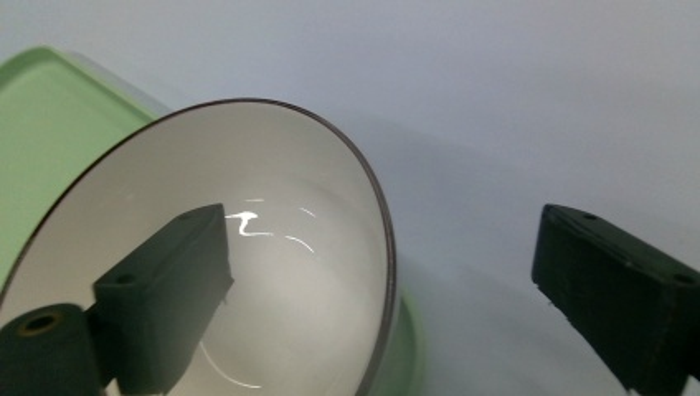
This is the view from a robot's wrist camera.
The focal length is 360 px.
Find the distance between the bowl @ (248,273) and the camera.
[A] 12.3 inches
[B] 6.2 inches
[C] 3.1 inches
B
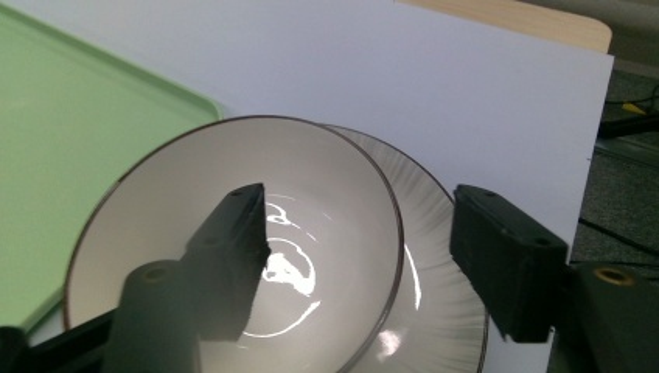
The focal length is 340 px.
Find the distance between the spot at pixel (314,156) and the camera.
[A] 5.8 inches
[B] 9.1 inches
A
